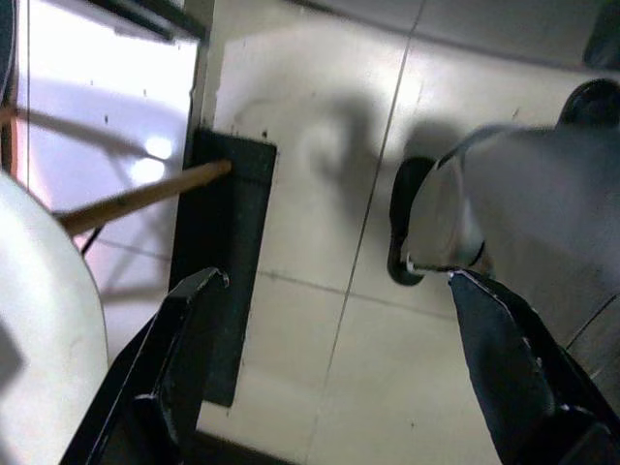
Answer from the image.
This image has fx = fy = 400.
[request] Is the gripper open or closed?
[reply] Open
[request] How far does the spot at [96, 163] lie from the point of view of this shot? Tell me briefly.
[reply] The spot at [96, 163] sits 24.4 in from the camera.
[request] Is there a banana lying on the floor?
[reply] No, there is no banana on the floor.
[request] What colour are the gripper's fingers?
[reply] Black
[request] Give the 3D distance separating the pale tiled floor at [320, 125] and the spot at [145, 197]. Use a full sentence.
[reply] Taking depth into account, the pale tiled floor at [320, 125] and the spot at [145, 197] are 10.7 in apart.
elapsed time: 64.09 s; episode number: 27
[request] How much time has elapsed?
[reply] 64.09 s
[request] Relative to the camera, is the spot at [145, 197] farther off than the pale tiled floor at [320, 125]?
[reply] nope
